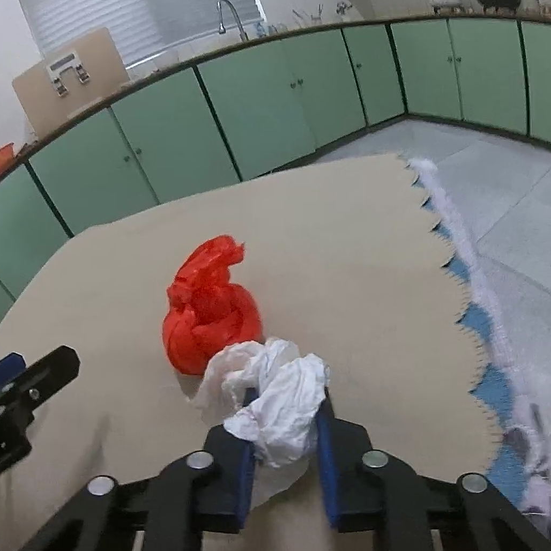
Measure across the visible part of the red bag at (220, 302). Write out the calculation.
Real size ≈ 4.5 cm
Opposite edges: (166, 315), (251, 295)
Size in the image = √((251 - 166)² + (315 - 295)²) = 87 px
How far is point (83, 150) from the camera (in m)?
1.11
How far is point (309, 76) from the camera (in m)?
1.45
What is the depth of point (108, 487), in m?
0.06
